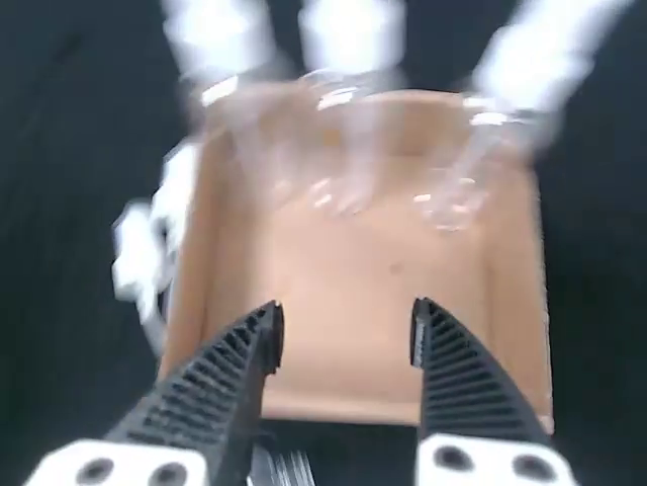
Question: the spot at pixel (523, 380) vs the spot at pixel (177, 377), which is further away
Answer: spot at pixel (523, 380)

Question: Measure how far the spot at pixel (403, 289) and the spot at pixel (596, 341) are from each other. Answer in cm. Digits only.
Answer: 10.5

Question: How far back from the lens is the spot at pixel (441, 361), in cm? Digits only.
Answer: 10.1

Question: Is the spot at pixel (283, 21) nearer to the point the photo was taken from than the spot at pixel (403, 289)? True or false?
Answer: false

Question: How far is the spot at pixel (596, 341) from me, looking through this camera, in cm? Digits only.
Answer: 23.9

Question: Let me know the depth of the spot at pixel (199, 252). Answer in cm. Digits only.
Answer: 21.3

